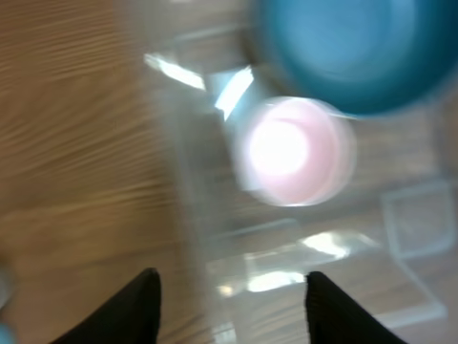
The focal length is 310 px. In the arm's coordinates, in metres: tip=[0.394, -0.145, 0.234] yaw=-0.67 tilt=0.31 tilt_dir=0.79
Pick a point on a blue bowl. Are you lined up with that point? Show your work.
Blue bowl: at (364, 53)
Where the gripper would land: (227, 172)
Offset right in the image: about 0.128 m
Offset up in the image: about 0.117 m
Image right, in the arm's axes = (cos(yaw), sin(yaw)) = (cos(-0.67), sin(-0.67)) = (0.784, -0.621)
Image up, in the arm's axes = (-sin(yaw), cos(yaw)) = (0.621, 0.784)
Move = offset right * image right + offset up * image up = 0.128 * (0.784, -0.621) + 0.117 * (0.621, 0.784) = (0.173, 0.012) m
Target = tip + move = (0.394, -0.145) + (0.173, 0.012) = (0.567, -0.133) m
Distance to move = sqrt(0.173^2 + 0.012^2) = 0.173 m
Lined up (within 0.02 m)? 0.173 >= 0.02, so no
